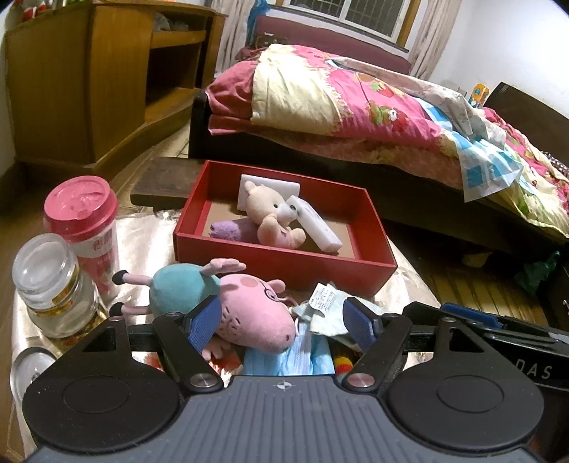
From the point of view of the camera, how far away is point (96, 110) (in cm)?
55.1

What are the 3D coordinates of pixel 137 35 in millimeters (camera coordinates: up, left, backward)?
(657, 470, -558)

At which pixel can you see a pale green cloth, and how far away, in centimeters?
(328,313), 29.4 centimeters

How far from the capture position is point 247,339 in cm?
23.3

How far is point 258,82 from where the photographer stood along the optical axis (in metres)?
0.488

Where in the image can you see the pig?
(245,310)

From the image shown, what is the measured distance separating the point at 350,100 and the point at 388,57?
257.1 centimetres

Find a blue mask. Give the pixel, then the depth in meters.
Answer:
(284,360), 0.267 meters

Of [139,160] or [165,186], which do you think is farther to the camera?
[139,160]

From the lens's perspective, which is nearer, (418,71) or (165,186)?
(165,186)

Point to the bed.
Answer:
[355, 103]

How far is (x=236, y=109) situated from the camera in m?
0.511

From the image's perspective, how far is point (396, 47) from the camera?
7.225 feet

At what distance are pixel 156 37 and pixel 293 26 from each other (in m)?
2.033

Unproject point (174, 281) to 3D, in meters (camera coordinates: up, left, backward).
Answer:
(-0.038, 0.104, -0.237)

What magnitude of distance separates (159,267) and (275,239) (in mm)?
159

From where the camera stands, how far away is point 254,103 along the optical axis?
495 mm

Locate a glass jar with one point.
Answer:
(53,285)

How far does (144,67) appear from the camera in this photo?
0.700 metres

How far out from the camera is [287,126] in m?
0.515

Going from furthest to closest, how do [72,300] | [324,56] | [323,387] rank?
1. [324,56]
2. [72,300]
3. [323,387]

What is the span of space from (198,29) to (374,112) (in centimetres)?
120.2

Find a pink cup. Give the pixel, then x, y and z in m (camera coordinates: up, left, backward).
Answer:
(85, 228), at (0.011, 0.171, -0.182)
